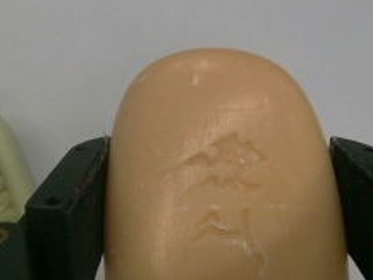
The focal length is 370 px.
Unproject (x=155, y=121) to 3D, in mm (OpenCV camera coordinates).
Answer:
(-7, -4, 87)

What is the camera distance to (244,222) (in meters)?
0.076

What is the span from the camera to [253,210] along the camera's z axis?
0.077 m

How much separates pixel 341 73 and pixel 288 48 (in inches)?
1.57

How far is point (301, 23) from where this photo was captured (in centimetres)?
28.1

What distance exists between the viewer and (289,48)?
0.266 metres

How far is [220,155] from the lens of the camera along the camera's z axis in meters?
0.082

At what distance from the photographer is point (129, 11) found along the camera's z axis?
0.272 m

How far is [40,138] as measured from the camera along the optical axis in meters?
0.209

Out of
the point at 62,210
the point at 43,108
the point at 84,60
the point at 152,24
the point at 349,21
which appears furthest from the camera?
the point at 349,21

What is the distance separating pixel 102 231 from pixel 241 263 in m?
0.033

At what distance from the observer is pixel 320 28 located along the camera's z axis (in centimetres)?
28.1

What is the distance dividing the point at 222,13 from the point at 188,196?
22.9cm

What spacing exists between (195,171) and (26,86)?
182mm

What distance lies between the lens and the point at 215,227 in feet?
0.247

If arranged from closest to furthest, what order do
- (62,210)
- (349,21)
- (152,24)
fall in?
(62,210) < (152,24) < (349,21)

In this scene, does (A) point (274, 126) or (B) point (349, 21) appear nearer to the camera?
(A) point (274, 126)

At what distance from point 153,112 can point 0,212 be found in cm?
11.9

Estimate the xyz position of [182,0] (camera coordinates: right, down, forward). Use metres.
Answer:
(-0.003, -0.105, 0.282)

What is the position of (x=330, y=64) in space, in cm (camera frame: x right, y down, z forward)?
(10.1, -5.3, 26.2)

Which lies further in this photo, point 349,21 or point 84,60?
point 349,21

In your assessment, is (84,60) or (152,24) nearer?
(84,60)
